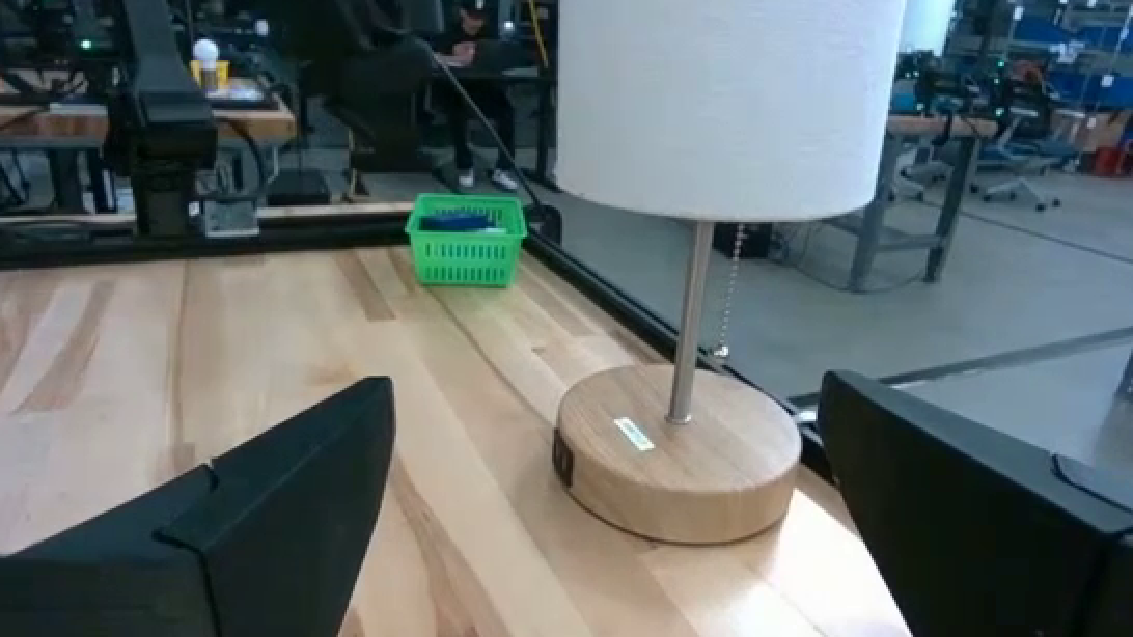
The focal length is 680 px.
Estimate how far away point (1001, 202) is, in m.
5.350
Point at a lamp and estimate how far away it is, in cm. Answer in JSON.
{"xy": [733, 23], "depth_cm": 25.0}
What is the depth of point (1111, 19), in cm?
467.7
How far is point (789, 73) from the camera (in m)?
0.257
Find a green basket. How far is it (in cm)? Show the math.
Position in the image: (455, 258)
Edges: (409, 240), (521, 240)
Apparent size = 521 - 409 = 112 px
True size ≈ 10.5 cm
Depth = focal length * true size / apparent size = 680 * 10.5 / 112 = 63.8 cm
